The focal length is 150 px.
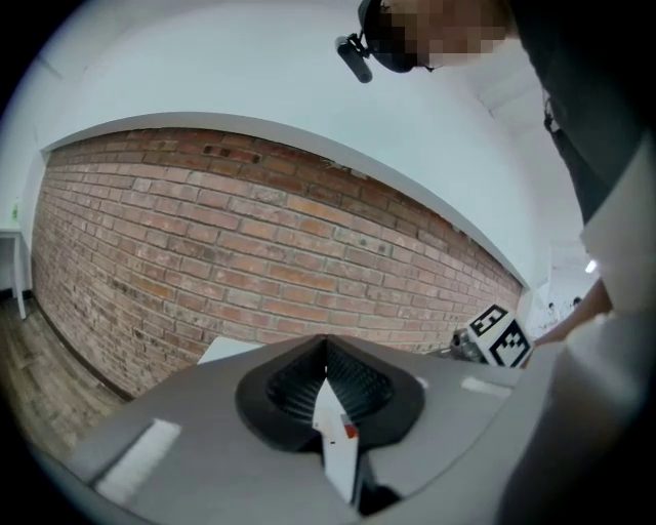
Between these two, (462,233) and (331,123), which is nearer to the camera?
(331,123)

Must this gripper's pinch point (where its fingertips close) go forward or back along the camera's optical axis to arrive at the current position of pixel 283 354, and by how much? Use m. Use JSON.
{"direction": "back", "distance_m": 0.037}

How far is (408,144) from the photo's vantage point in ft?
1.339

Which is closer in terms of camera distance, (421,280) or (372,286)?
(372,286)

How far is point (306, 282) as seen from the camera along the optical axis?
1.659 ft

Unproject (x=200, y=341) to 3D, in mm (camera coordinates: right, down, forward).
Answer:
(-455, 293, 425)

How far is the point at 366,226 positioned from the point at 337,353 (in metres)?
0.507

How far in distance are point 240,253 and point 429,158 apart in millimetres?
728

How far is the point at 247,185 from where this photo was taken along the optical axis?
438 mm

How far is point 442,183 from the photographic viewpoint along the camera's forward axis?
0.454m

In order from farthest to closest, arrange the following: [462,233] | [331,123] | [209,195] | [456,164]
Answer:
[462,233] > [456,164] > [209,195] > [331,123]

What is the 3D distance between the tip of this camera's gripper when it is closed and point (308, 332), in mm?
464

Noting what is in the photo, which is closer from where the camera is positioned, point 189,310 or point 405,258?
point 189,310

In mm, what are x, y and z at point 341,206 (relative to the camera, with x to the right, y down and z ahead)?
(50, -187, 515)

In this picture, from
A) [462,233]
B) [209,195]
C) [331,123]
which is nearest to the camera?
[331,123]

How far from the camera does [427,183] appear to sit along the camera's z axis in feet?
1.430

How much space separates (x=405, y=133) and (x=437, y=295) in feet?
2.344

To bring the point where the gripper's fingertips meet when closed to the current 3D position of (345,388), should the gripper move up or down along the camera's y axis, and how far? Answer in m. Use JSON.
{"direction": "down", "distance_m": 0.027}

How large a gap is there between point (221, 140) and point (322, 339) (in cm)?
66.9

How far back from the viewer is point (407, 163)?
1.350ft

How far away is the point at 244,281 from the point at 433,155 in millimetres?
795

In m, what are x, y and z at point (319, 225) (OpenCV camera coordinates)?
(-0.026, -0.118, 0.502)

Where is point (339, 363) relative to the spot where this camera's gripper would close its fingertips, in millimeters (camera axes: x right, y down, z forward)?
(0, 11, -24)

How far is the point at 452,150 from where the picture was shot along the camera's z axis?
46.7 cm

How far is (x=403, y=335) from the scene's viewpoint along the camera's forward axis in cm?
62.8

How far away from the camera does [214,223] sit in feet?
1.384

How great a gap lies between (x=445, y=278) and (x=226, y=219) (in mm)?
972
